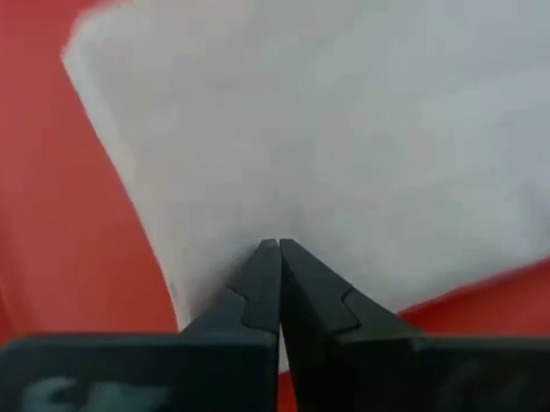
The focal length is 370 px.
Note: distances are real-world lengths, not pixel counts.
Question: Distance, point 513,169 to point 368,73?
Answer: 0.05m

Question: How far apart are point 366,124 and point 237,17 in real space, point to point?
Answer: 0.05m

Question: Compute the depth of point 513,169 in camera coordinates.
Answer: 0.12m

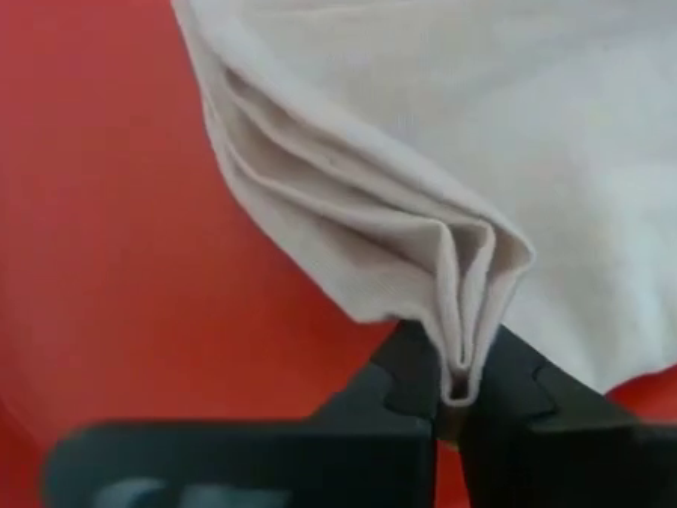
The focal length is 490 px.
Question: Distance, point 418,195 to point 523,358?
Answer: 0.05m

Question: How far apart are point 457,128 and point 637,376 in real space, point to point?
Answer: 0.09m

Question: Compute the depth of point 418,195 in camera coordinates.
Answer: 0.11m

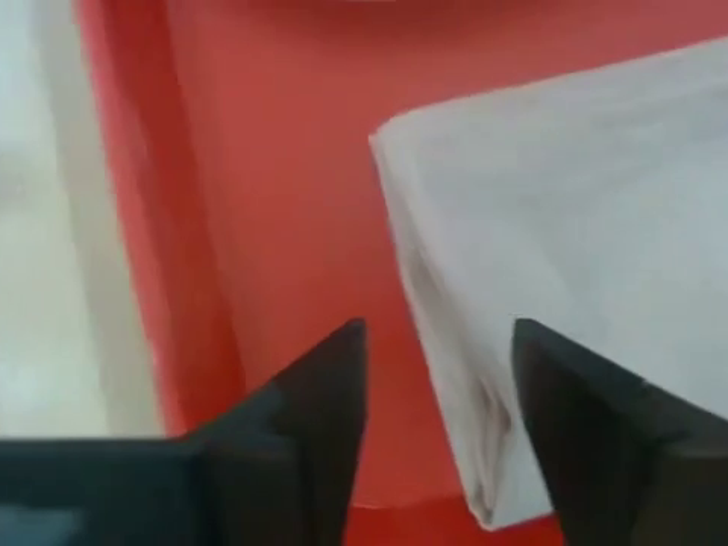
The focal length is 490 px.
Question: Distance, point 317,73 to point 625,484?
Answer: 0.16m

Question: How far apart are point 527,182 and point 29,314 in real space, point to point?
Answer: 0.19m

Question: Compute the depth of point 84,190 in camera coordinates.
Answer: 0.19m

